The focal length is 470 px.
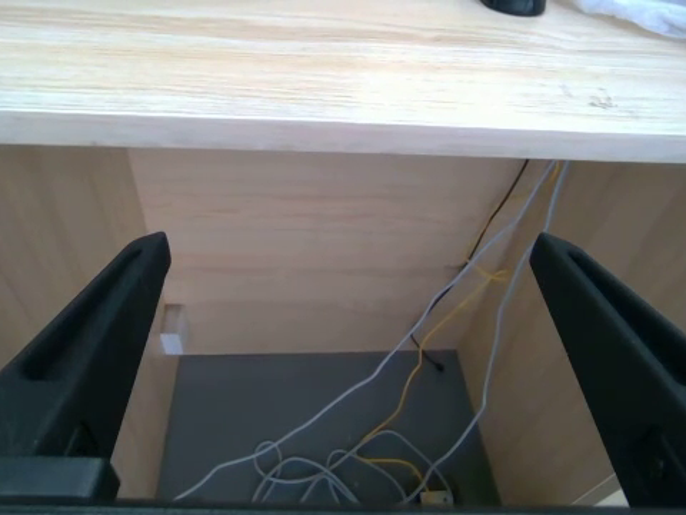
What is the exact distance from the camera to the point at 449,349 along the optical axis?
1.256 metres

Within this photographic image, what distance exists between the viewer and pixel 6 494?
0.060 m

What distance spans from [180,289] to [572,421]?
2.578 feet

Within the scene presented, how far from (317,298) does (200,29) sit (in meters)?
0.822

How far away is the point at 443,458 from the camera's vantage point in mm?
1084

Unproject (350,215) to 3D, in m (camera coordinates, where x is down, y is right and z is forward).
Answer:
(-0.078, 0.013, 0.893)

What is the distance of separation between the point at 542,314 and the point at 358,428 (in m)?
0.488

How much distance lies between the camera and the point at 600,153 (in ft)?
0.924

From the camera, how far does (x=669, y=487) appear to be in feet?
0.278

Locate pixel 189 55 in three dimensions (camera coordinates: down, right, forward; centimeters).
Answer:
(-11.0, -8.4, 25.4)

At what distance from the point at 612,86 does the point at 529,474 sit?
0.879 m

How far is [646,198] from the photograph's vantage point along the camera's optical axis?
672mm

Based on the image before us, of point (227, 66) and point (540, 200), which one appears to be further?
point (540, 200)

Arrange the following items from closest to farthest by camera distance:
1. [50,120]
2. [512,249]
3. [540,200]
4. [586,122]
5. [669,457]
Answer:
[669,457] → [50,120] → [586,122] → [540,200] → [512,249]

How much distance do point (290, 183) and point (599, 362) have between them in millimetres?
751

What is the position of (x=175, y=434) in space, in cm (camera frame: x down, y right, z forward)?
(39.8, -37.9, 103.9)

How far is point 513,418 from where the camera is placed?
101.3cm

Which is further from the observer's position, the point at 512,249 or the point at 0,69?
the point at 512,249

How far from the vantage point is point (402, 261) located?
3.297 feet

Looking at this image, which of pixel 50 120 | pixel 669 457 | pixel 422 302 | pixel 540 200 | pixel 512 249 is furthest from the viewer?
pixel 422 302

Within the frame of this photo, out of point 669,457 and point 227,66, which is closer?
point 669,457

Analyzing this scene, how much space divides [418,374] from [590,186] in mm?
626

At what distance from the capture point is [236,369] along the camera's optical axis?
45.15 inches
